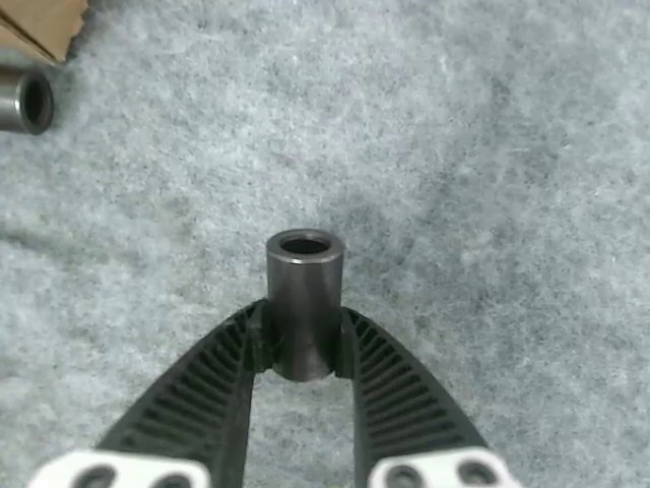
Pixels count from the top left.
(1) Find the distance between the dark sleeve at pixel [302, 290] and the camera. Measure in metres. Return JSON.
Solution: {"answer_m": 0.112}
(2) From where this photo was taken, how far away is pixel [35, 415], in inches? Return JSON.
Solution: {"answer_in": 5.3}
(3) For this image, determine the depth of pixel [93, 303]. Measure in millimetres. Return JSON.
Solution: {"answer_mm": 138}
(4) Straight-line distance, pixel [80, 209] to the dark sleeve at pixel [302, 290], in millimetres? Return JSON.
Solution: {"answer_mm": 77}
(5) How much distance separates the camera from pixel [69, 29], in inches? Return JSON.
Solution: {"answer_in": 5.2}
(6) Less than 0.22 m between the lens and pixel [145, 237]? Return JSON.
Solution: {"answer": true}
